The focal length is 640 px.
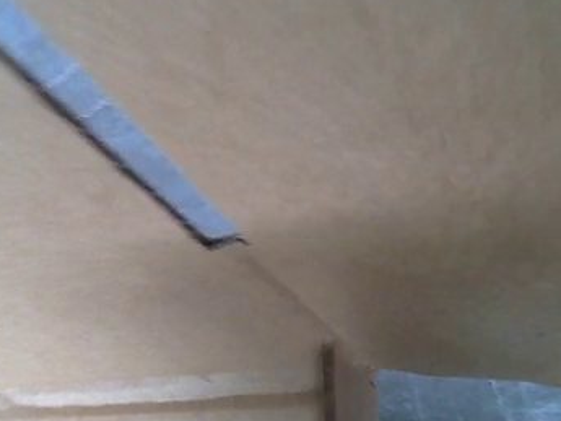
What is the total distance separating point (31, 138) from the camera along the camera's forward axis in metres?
0.065

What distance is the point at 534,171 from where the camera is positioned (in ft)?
0.211

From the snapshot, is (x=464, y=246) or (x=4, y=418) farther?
(x=4, y=418)

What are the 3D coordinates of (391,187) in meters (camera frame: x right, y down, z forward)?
(0.012, -0.002, 0.069)

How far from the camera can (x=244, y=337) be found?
10.8cm

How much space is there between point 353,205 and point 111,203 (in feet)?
0.093

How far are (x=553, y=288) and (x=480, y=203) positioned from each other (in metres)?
0.023

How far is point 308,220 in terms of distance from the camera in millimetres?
76

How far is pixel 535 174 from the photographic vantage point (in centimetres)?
6.5

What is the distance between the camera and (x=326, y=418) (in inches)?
4.30

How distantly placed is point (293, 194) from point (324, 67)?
0.065ft

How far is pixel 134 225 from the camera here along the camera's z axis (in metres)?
0.079

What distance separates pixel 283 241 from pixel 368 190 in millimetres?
15

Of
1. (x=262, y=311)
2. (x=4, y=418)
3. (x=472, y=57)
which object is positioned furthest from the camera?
(x=4, y=418)

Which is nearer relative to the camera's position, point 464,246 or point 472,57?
point 472,57

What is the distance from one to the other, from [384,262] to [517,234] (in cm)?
1.6

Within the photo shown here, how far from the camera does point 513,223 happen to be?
0.238ft

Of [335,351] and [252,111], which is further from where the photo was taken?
[335,351]

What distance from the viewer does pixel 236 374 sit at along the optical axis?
0.401ft

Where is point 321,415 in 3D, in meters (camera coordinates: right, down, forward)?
(0.007, 0.036, 0.110)

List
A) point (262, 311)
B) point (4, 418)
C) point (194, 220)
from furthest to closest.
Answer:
1. point (4, 418)
2. point (262, 311)
3. point (194, 220)

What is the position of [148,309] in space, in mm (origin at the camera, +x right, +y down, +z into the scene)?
(-22, 16, 102)

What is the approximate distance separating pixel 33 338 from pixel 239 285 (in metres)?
0.052
